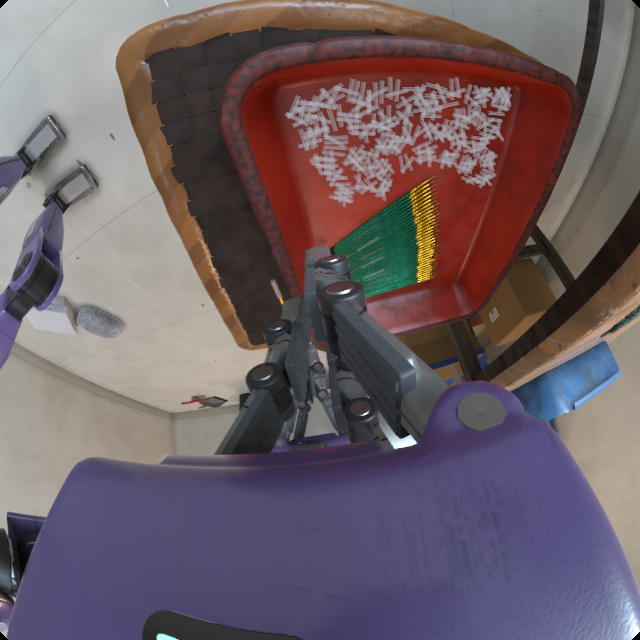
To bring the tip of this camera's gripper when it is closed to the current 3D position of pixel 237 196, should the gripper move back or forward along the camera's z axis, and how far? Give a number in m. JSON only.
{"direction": "forward", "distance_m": 0.123}

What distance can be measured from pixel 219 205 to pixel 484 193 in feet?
1.162

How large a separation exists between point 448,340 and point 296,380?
1.247 meters

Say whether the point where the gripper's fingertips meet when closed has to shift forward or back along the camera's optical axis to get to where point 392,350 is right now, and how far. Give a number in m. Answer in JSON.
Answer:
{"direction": "back", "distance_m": 0.095}

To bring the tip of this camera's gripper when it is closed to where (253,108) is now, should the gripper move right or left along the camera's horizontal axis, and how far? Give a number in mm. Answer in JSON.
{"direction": "left", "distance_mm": 46}

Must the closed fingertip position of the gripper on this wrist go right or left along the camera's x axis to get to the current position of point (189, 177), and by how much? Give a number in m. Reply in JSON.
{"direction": "left", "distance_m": 0.134}

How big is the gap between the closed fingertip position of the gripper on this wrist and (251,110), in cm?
16.4

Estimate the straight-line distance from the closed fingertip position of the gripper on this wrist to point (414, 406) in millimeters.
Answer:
105

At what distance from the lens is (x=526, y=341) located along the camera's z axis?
0.460 metres

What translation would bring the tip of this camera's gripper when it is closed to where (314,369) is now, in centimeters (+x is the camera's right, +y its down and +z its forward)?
(-0.3, 5.8, 17.7)

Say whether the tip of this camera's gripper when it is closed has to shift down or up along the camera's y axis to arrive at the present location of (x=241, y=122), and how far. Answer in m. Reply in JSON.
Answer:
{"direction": "up", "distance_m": 0.136}

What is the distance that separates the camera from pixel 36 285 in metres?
0.284

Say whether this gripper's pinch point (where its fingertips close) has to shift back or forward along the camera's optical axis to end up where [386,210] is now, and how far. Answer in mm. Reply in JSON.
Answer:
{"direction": "forward", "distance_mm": 167}

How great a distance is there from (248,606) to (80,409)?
8.578 feet

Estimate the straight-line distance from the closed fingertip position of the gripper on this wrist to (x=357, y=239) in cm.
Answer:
24.1

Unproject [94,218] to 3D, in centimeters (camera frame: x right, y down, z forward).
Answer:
(-76.7, -34.5, 64.3)

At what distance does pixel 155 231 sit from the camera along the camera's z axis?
780 millimetres

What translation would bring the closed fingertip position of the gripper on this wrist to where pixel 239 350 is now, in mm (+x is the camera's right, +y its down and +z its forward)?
(-516, 195, 1531)

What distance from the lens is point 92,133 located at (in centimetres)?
41.5

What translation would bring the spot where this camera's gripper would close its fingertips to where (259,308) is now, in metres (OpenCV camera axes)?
(-0.104, -0.023, 0.325)
